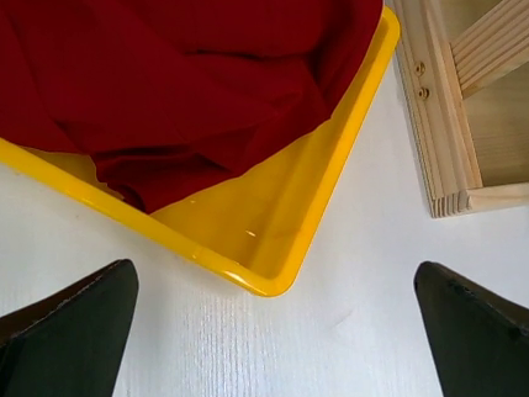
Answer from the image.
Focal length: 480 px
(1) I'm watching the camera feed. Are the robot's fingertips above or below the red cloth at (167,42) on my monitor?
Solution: below
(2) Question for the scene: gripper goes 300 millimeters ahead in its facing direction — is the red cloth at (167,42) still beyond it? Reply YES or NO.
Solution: NO
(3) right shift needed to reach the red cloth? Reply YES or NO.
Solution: NO
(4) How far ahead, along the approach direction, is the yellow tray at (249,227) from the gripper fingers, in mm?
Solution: about 142 millimeters
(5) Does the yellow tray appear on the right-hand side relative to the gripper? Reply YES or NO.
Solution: NO
